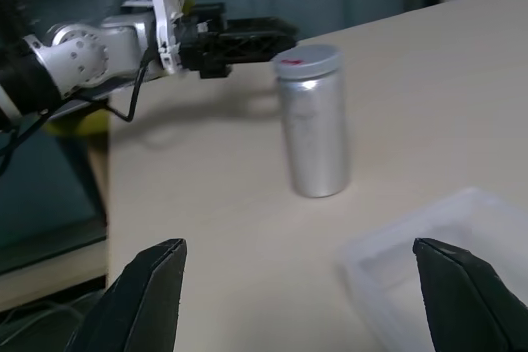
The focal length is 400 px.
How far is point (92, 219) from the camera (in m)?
1.49
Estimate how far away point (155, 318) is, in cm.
9.4
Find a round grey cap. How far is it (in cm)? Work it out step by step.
Pixel: (307, 60)
Edges: (274, 66), (342, 56)
Apparent span = √((342 − 274)² + (66 − 56)²) = 69 px
Real span ≈ 5.0 cm
Depth = focal length × real span ÷ apparent span = 400 × 5.0 ÷ 69 = 29.0 cm
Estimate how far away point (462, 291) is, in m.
0.09
